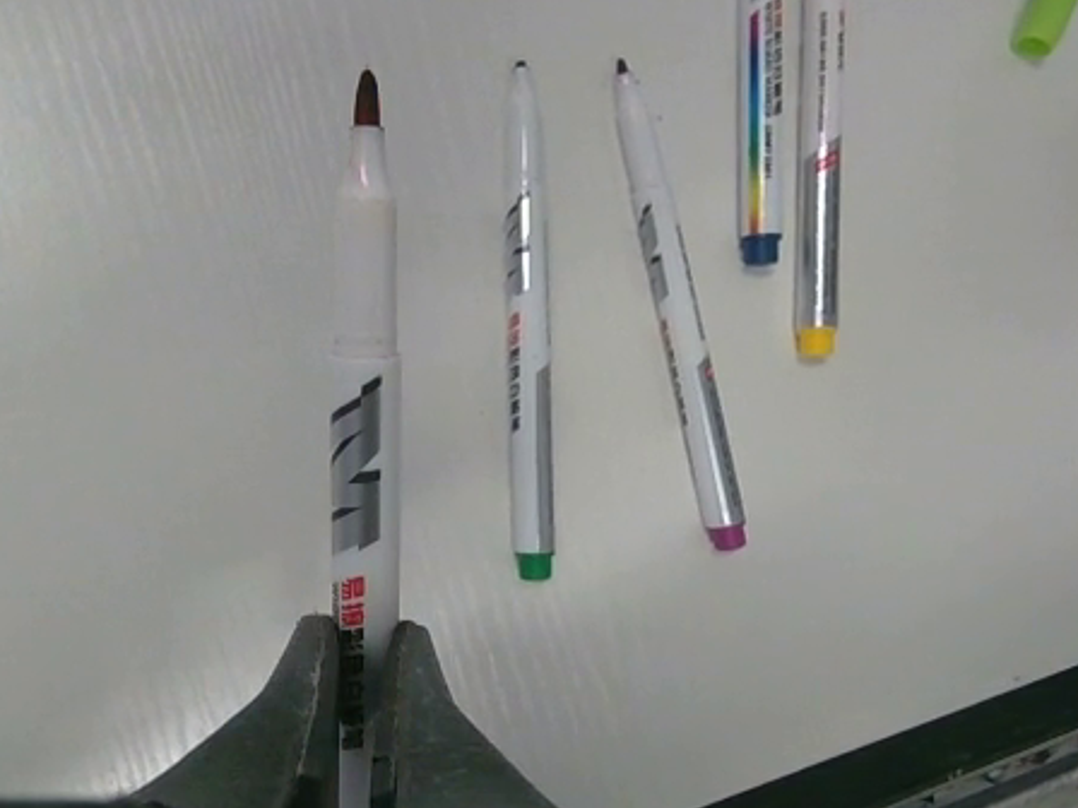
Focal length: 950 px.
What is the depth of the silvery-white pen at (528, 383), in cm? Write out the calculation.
True size ≈ 13.2 cm
Endpoints: (521, 61), (533, 580)
Size in the image = √((533 − 521)² + (580 − 61)²) = 519 px
Depth = focal length × true size ÷ size in the image = 950 × 13.2 ÷ 519 = 24.2 cm
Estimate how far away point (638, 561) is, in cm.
26.2
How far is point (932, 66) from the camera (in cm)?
26.5
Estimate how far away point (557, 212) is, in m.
0.243
